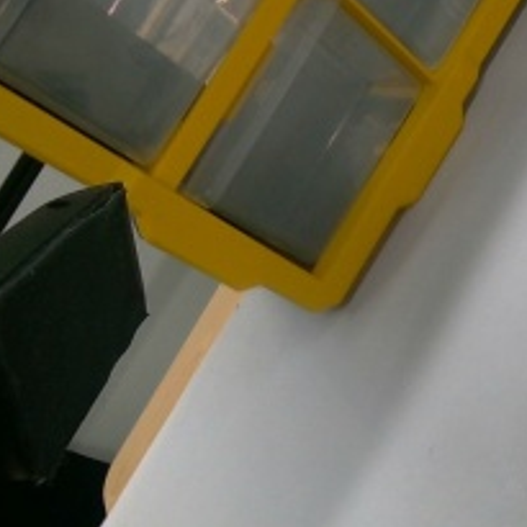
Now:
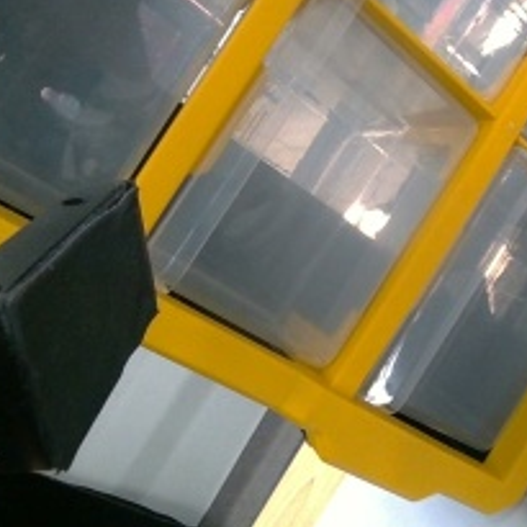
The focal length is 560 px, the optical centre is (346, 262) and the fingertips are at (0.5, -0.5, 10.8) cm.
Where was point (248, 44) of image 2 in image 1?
out of view
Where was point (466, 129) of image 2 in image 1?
out of view
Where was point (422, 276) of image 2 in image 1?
[232, 85]
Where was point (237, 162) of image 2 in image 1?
out of view
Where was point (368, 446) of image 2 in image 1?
[188, 231]
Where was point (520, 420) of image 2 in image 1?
[339, 236]
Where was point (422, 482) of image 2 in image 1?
[244, 273]
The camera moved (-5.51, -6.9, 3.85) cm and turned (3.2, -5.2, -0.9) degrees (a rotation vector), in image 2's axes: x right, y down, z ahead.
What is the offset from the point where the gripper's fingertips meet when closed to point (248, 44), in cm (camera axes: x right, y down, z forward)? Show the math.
Match in image 1: out of view, so can't triangulate
Estimated depth ≈ 17.3 cm
Right of the camera = (x - centre x) · depth / focal length = (248 - 346) · 17.3 / 560 = -3.0 cm
Down from the camera = (y - centre y) · depth / focal length = (44 - 262) · 17.3 / 560 = -6.7 cm
Offset = (right, down, depth) - fingertips = (-3.0, -6.7, 17.3) - (0.5, -0.5, 10.8) = (-3.5, -6.2, 6.5) cm
Is that point where the fingertips would close? no
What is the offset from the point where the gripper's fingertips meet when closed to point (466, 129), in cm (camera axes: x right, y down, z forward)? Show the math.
Match in image 1: out of view, so can't triangulate
Estimated depth ≈ 21.4 cm
Right of the camera = (x - centre x) · depth / focal length = (466 - 346) · 21.4 / 560 = 4.6 cm
Down from the camera = (y - centre y) · depth / focal length = (129 - 262) · 21.4 / 560 = -5.1 cm
Offset = (right, down, depth) - fingertips = (4.6, -5.1, 21.4) - (0.5, -0.5, 10.8) = (4.1, -4.6, 10.6) cm
Is that point where the fingertips would close? no
